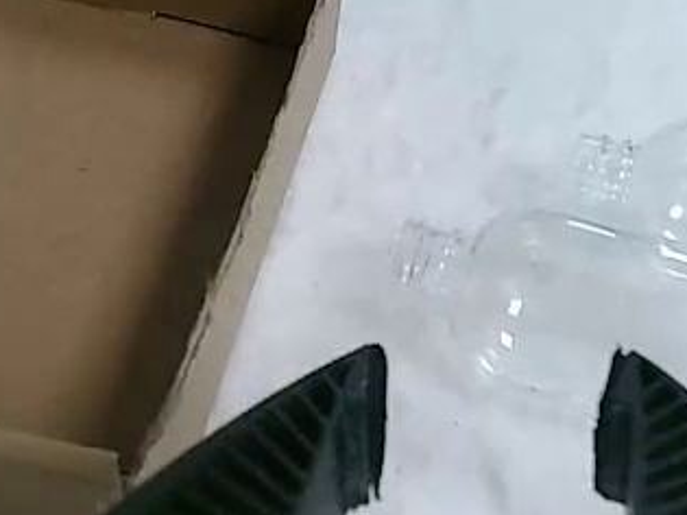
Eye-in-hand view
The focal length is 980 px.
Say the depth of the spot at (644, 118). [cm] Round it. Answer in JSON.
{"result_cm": 29}

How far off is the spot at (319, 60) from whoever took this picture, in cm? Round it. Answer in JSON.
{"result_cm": 26}

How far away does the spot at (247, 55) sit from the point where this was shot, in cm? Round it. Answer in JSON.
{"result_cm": 29}

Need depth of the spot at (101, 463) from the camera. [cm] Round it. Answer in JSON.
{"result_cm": 16}

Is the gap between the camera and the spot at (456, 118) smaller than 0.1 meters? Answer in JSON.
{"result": false}

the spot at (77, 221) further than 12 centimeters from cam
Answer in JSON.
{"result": true}

